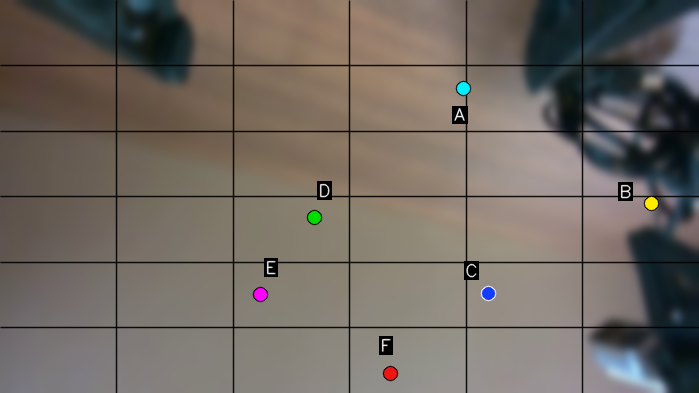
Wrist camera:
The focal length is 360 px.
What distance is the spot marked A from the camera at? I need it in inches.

14.6in

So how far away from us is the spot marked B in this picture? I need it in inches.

21.3in

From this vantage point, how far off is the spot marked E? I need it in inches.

22.2in

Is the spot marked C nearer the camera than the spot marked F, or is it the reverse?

the spot marked F

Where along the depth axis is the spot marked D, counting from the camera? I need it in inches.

25.1in

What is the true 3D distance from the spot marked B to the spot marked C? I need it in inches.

12.1in

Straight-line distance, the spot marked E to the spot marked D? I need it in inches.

6.3in

